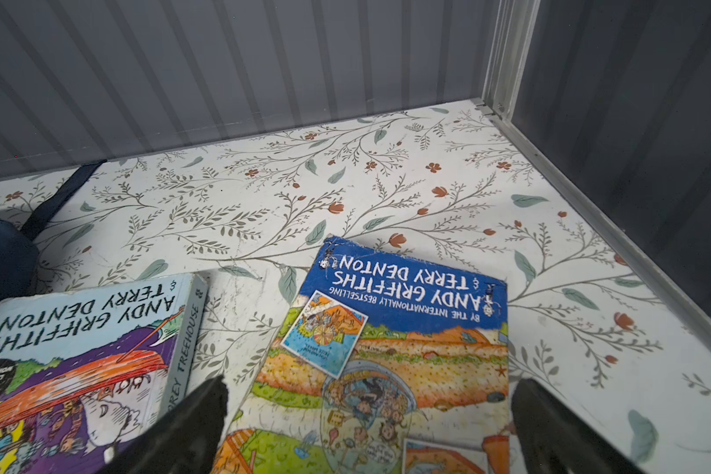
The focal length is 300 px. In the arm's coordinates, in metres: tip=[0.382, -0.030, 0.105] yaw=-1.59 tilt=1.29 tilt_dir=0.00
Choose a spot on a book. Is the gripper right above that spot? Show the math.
Book: pixel (320, 431)
Going straight down, the gripper lands at: (379, 451)
Error right in the image ≈ -0.028 m
Error up in the image ≈ 0.007 m
Image right, in the arm's axes = (cos(yaw), sin(yaw)) = (cos(-1.59), sin(-1.59)) = (-0.019, -1.000)
Image up, in the arm's axes = (-sin(yaw), cos(yaw)) = (1.000, -0.019)
Move = error right · image right + error up · image up = -0.028 · (-0.019, -1.000) + 0.007 · (1.000, -0.019) = (0.008, 0.028) m
Goal = tip + move = (0.382, -0.030) + (0.008, 0.028) = (0.390, -0.002) m
Length of the move = √(0.008² + 0.028²) = 0.029 m
Lined up (within 0.02 m)? 0.029 ≥ 0.02, so no
